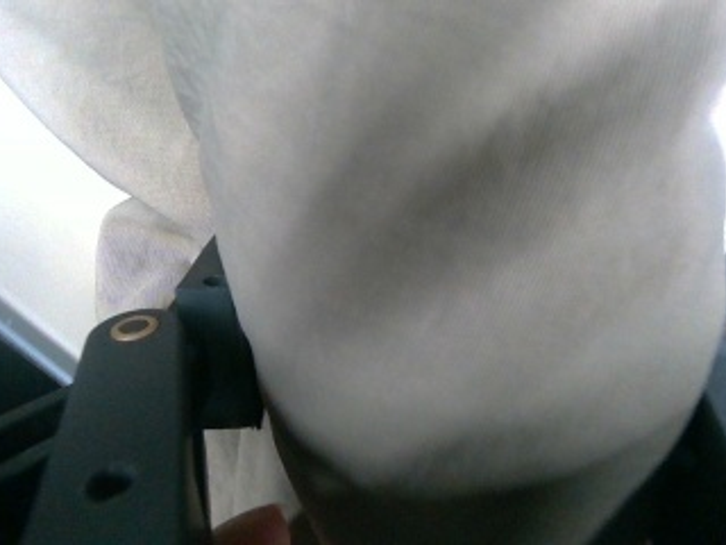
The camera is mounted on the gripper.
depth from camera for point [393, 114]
0.061 m.
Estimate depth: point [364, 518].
0.071 m.
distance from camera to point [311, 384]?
0.070 m.
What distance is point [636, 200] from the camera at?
0.058 m.
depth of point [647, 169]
0.057 m.
